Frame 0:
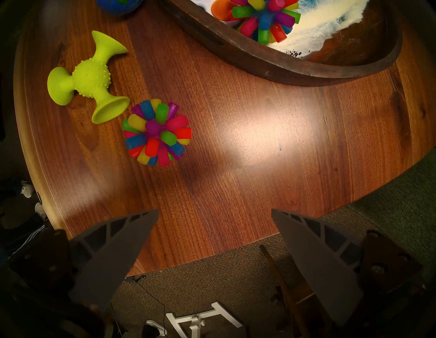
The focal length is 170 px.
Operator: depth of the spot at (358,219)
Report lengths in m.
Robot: Roughly 1.121 m.
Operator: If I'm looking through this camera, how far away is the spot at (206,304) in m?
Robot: The spot at (206,304) sits about 1.243 m away.
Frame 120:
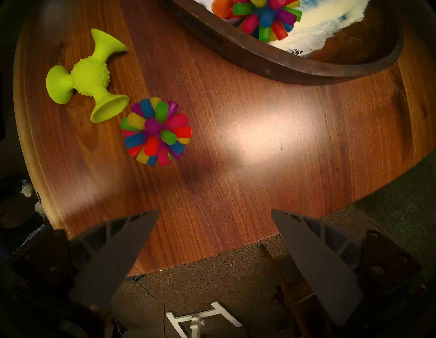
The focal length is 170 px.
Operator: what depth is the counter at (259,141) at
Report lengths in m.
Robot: Its depth is about 0.219 m.
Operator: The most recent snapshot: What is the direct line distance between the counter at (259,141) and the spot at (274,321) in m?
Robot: Somewhere around 1.958 m.
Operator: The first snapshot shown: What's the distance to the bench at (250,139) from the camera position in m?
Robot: It's 0.221 m away.
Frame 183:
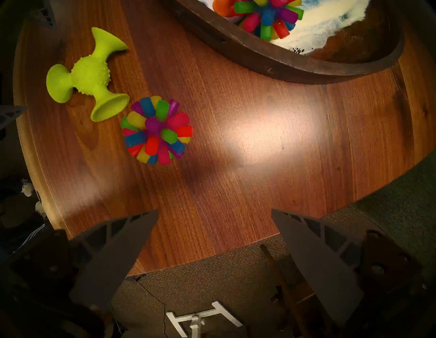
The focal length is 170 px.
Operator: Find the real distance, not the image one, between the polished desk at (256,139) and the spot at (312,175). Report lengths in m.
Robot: roughly 0.100 m
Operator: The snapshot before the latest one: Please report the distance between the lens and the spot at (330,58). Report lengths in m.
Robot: I'd estimate 0.184 m.
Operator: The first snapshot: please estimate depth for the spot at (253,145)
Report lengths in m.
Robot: That's 0.223 m.
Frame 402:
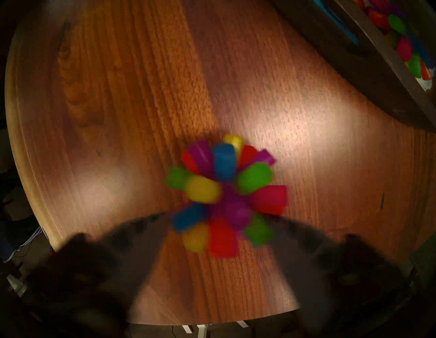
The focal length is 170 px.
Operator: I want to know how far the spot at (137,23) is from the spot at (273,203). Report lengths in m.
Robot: That's roughly 0.164 m.
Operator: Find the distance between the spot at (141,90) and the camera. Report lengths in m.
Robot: Around 0.124 m.
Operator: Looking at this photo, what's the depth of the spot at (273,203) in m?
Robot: It's 0.089 m away.
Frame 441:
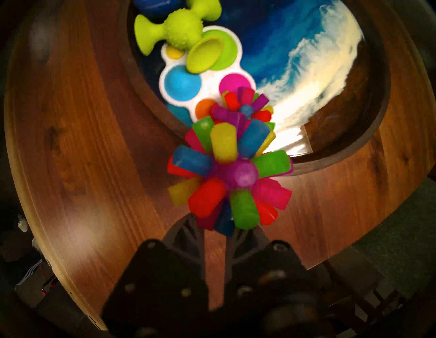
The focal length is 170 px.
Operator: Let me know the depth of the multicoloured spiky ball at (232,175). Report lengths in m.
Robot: Depth: 0.090 m.
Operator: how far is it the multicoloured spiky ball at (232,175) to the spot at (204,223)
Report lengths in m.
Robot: Straight line: 0.041 m.
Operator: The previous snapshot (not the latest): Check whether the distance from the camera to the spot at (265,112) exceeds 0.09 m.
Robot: yes
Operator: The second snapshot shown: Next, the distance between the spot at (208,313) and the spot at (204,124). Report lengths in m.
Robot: About 1.651 m apart.
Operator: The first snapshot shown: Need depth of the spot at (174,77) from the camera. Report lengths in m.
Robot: Looks like 0.202 m.
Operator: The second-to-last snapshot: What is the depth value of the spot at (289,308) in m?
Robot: The depth is 0.182 m.
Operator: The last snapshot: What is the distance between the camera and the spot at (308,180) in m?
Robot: Depth: 0.254 m.
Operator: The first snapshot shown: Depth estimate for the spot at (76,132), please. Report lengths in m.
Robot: I'd say 0.212 m.
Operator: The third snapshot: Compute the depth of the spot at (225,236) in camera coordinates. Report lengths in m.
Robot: I'd estimate 0.247 m.
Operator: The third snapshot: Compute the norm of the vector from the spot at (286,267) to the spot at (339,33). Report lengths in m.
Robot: 1.466 m or so.
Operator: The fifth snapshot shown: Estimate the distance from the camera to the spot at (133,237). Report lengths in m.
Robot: Close to 0.243 m.
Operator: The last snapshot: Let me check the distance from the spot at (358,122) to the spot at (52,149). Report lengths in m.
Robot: Looks like 0.495 m.
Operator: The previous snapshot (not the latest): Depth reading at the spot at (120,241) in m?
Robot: Estimated at 0.074 m.
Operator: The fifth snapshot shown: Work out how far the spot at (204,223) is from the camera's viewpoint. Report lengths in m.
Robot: That's 0.109 m.
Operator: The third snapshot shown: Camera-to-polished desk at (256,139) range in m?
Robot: The polished desk at (256,139) sits about 0.217 m away.
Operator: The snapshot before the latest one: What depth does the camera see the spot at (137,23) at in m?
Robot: About 0.109 m.
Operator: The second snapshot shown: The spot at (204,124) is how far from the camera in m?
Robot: Its depth is about 0.213 m.
